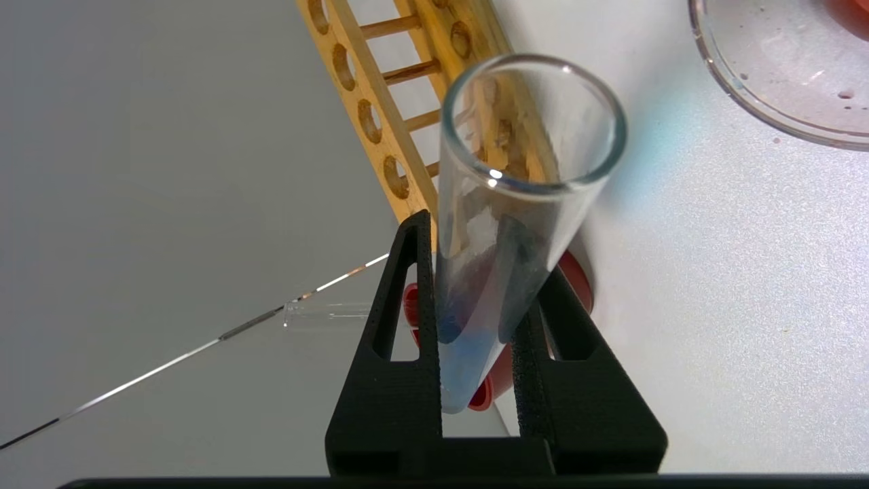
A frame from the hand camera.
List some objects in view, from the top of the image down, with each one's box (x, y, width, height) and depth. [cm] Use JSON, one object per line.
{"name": "clear glass dish", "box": [688, 0, 181, 151], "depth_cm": 12.3}
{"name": "wooden test tube rack", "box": [297, 0, 260, 249], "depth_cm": 24.8}
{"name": "thin metal rod", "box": [360, 14, 61, 25], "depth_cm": 25.5}

